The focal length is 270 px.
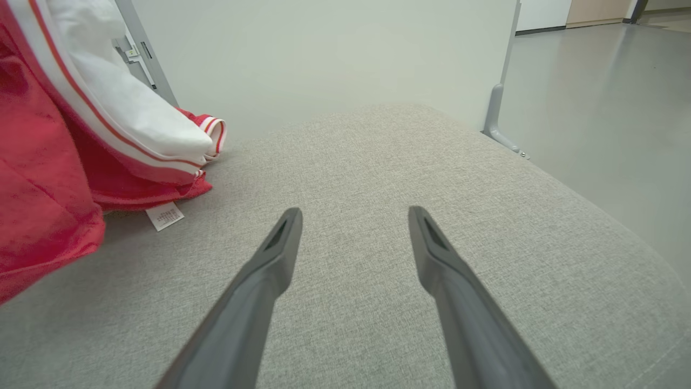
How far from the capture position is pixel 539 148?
1.230 meters

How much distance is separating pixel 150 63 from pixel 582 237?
2.653ft

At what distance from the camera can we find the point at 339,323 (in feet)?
0.570

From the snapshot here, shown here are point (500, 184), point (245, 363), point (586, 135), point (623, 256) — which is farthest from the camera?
point (586, 135)

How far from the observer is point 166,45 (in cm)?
57.8

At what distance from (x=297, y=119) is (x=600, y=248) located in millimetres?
694

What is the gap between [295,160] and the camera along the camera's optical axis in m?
0.332

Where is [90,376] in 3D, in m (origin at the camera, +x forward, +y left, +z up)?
(0.159, 0.163, -0.117)

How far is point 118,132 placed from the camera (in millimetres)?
188

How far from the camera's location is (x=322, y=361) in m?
0.158

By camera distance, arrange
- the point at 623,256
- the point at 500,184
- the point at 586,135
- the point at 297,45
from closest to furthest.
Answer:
1. the point at 623,256
2. the point at 500,184
3. the point at 297,45
4. the point at 586,135

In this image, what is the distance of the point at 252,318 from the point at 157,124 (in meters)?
0.208

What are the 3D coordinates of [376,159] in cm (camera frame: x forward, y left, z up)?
(32.1, -3.6, 4.1)

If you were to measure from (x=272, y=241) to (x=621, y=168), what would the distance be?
163.0cm

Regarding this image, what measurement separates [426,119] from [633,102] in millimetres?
1847

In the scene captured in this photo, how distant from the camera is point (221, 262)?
0.711ft

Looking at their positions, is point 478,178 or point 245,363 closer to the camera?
point 245,363

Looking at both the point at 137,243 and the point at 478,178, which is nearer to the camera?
the point at 137,243

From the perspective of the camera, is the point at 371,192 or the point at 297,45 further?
the point at 297,45

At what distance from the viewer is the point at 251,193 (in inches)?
11.17

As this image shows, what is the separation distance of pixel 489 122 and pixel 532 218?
826 millimetres

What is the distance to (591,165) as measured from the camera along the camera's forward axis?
118.1 centimetres

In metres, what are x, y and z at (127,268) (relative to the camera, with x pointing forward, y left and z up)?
(0.218, 0.184, -0.064)
